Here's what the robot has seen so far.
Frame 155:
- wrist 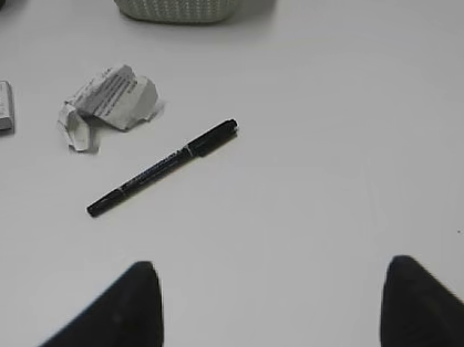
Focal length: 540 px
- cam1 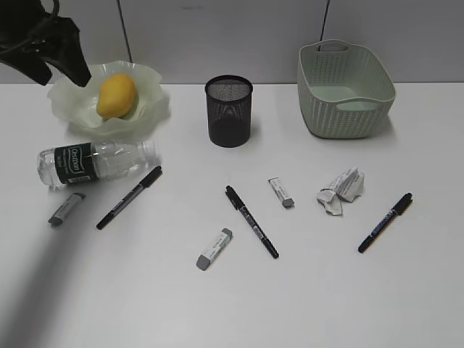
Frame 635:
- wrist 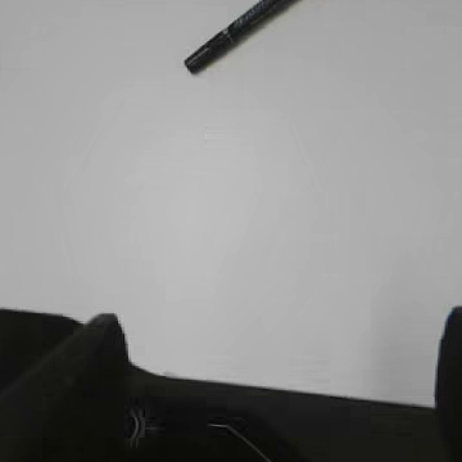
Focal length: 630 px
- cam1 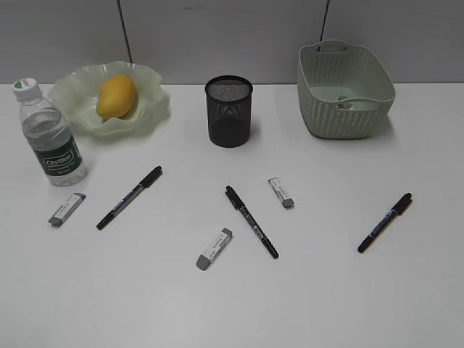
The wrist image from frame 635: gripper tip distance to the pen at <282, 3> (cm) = 26.8
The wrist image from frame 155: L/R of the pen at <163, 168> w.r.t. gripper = left
